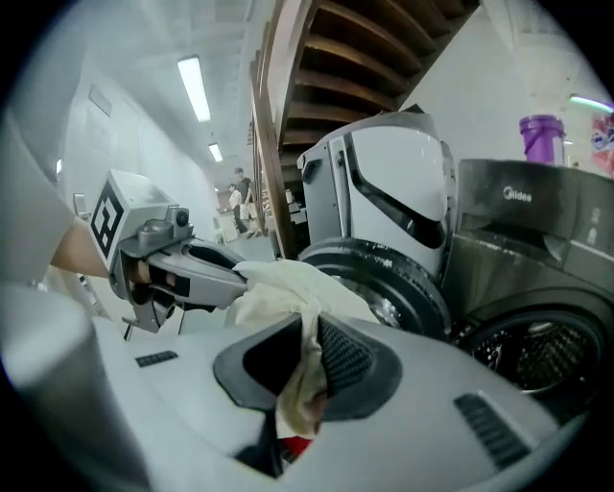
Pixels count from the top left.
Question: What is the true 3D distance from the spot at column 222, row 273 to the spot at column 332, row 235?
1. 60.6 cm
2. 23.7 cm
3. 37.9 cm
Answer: 1. 60.6 cm

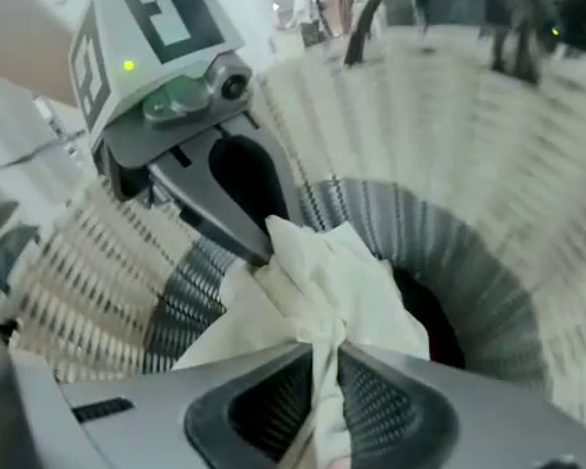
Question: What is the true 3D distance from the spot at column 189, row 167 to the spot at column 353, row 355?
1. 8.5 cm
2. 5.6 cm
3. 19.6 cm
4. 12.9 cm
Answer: 4. 12.9 cm

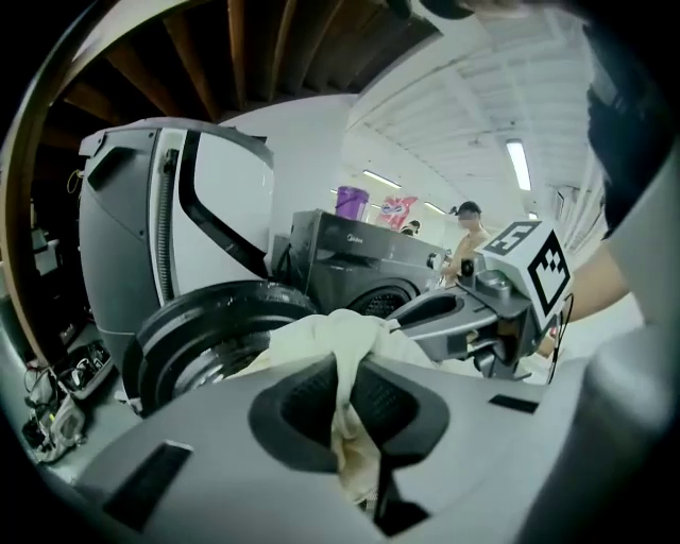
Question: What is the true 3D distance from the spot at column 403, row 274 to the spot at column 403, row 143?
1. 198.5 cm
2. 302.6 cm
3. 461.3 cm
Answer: 2. 302.6 cm

